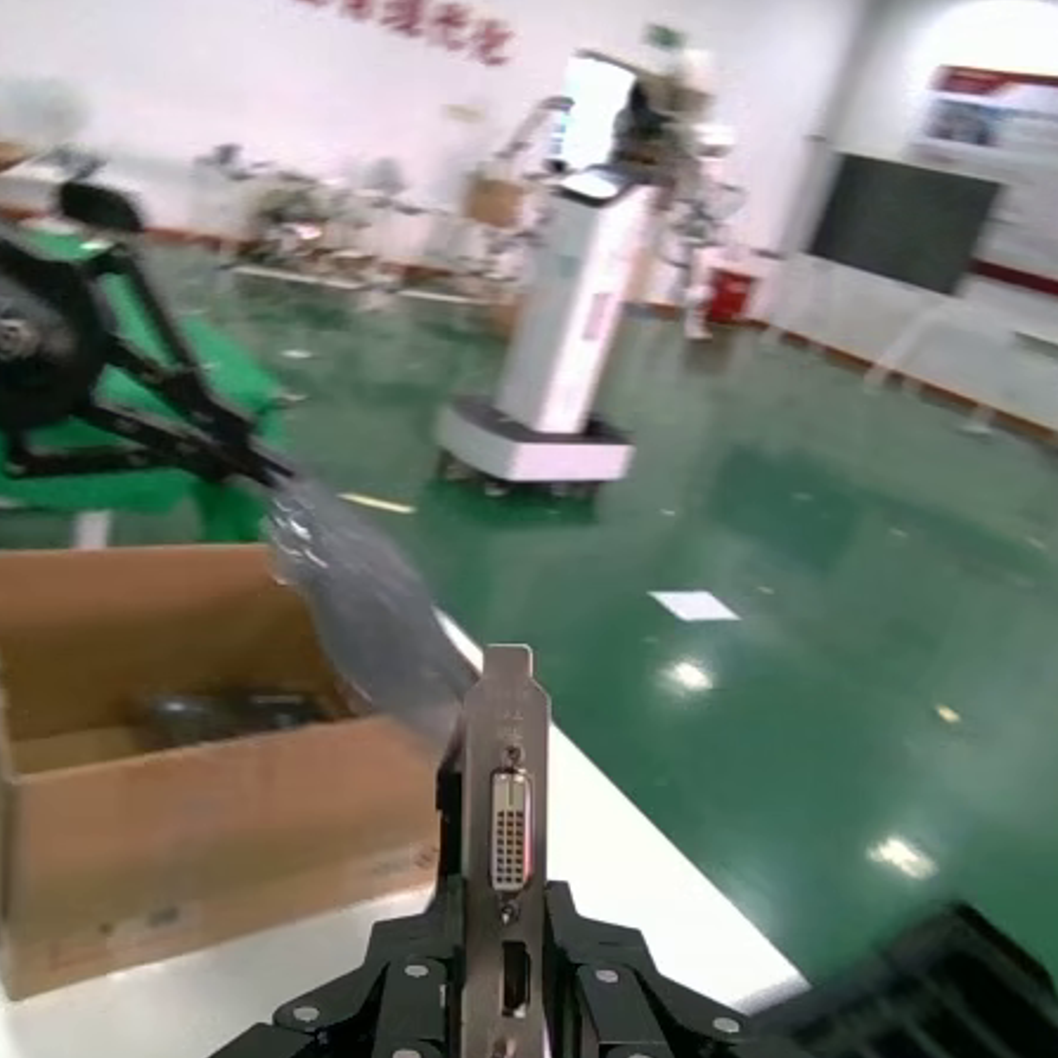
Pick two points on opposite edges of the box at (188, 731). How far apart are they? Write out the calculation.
True size ≈ 28.8 cm
Edges: (148, 547), (232, 935)
Apparent size = √((232 − 148)² + (935 − 547)²) = 397 px
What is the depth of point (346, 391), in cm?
437.5
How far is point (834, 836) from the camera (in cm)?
205.7
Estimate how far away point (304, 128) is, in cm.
604.6
